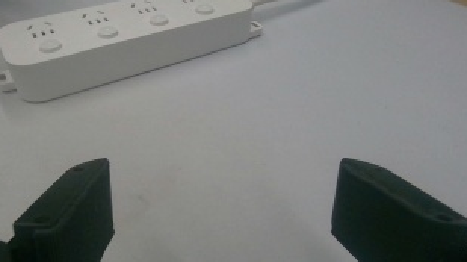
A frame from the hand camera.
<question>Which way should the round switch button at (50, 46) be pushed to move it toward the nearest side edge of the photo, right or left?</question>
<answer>left</answer>
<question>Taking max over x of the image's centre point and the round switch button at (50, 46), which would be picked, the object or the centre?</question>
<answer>the centre</answer>
